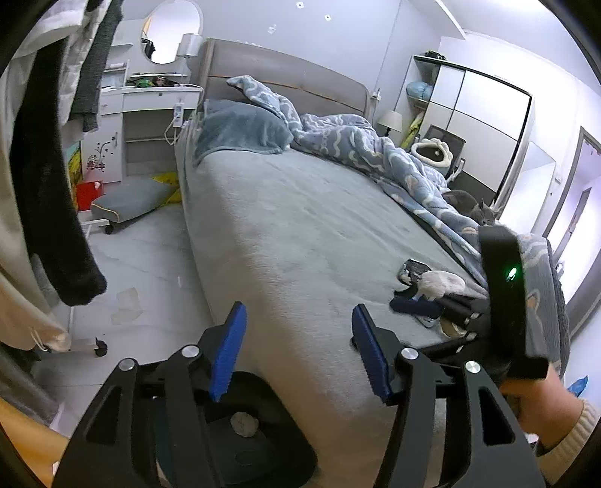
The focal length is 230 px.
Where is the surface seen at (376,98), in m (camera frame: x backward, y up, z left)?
(-1.963, 1.586, -0.820)

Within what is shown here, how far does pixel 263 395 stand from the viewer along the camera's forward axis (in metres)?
0.358

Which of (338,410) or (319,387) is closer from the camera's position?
(338,410)

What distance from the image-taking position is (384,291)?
0.344 m

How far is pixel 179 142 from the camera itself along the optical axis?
43.74 inches

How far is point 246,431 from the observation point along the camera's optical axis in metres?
0.417

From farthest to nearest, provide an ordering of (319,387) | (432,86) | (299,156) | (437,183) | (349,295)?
(432,86) → (437,183) → (299,156) → (349,295) → (319,387)

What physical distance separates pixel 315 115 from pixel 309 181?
1.291 meters

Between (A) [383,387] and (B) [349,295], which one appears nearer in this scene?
(A) [383,387]

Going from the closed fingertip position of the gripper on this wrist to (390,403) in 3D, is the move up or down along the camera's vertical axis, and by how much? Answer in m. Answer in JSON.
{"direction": "down", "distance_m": 0.022}

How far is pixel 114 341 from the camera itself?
0.503 meters

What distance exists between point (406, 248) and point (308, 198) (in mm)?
261

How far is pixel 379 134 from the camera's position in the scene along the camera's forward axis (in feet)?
7.499

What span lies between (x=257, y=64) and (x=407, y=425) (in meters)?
1.814

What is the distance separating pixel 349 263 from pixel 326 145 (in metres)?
0.767

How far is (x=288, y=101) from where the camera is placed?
46.97 inches

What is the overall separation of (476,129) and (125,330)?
9.365 feet

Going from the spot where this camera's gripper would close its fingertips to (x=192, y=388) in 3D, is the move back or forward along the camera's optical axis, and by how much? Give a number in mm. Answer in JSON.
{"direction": "back", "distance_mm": 69}

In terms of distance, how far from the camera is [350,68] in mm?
1671

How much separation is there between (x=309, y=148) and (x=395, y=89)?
6.684ft

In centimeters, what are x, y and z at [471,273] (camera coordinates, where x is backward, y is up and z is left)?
(-47.2, -6.4, -44.5)

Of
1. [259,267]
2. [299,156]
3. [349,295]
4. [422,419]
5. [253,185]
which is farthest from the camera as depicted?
[299,156]

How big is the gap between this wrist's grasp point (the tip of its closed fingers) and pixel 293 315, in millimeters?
179

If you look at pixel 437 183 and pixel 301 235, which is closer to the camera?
pixel 301 235

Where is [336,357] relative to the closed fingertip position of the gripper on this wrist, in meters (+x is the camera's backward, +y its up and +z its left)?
(-0.118, -0.094, -0.045)

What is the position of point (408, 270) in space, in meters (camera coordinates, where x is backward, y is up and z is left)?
(-0.380, -0.039, -0.197)

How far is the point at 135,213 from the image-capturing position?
3.078 feet
